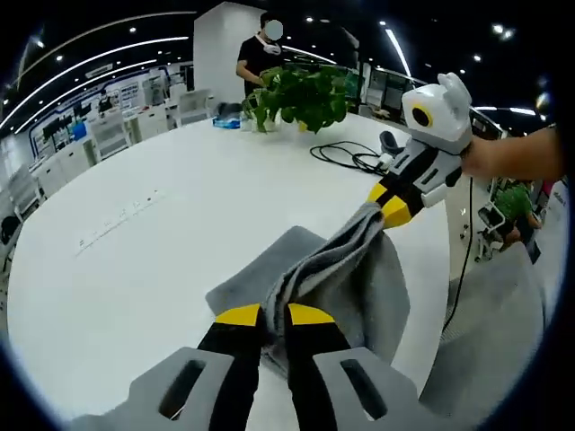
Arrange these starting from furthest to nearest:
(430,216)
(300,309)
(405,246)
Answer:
1. (430,216)
2. (405,246)
3. (300,309)

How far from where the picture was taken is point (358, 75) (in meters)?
1.245

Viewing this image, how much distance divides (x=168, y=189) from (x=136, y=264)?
0.210 m

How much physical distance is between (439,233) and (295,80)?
1.935 feet

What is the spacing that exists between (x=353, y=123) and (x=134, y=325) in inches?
53.58

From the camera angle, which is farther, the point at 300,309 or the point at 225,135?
the point at 225,135

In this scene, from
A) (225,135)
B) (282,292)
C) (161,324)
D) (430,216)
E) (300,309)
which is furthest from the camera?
(225,135)

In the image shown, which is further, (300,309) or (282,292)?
(282,292)

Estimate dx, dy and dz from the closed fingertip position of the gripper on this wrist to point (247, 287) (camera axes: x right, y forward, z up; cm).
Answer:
(-3.7, 8.5, -2.9)

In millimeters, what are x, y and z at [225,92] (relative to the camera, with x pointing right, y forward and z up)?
(-879, 2410, 1965)

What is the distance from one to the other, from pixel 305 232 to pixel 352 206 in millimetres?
148

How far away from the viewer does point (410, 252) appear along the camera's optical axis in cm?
28.6

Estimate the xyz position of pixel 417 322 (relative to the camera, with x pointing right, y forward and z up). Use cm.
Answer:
(19.1, 18.7, -14.6)

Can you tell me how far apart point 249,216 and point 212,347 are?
27.8 centimetres

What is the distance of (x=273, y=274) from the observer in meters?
0.226

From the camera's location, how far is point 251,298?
0.200 metres

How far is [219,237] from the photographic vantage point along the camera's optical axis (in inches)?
11.44

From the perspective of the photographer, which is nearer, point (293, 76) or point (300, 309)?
point (300, 309)

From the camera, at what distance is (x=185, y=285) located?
8.71 inches

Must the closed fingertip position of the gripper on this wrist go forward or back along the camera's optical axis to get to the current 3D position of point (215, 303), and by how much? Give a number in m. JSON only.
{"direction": "forward", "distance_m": 0.067}

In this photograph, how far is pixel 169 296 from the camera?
204 millimetres

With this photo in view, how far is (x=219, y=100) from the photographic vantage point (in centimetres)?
252.2

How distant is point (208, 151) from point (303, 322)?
599mm

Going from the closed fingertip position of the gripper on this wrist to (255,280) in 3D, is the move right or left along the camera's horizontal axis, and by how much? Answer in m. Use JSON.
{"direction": "left", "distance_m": 0.028}

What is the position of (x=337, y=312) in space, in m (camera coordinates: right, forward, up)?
(0.059, 0.178, -0.099)

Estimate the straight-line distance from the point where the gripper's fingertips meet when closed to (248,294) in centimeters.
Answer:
9.3

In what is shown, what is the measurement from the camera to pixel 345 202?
385 millimetres
